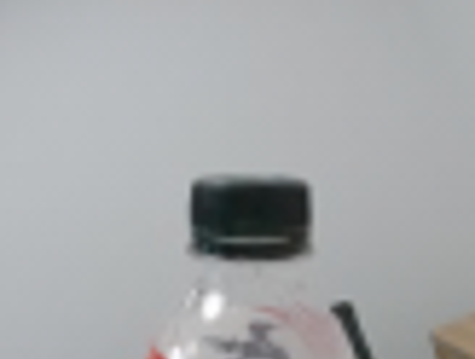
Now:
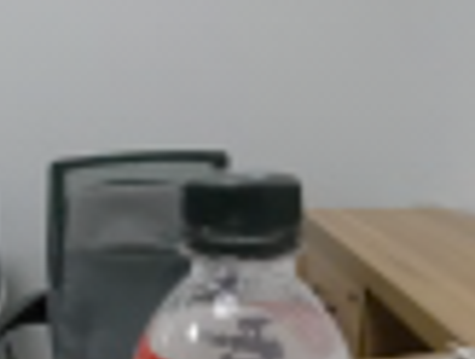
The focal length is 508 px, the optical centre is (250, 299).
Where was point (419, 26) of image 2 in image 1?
[472, 107]
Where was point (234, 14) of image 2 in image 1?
[305, 158]
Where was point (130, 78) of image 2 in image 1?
hidden
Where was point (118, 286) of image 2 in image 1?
out of view
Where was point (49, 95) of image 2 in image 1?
[160, 285]
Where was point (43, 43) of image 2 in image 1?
[137, 237]
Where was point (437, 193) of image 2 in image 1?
out of view
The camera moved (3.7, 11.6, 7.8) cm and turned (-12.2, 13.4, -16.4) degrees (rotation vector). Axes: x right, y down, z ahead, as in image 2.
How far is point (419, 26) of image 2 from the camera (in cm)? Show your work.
In image 1: (472, 107)
Lens distortion: too large to triangulate
Depth by eye ≈ 133.5 cm
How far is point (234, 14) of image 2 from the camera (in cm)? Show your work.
In image 1: (305, 158)
Lens distortion: too large to triangulate
Depth by eye ≈ 132.9 cm
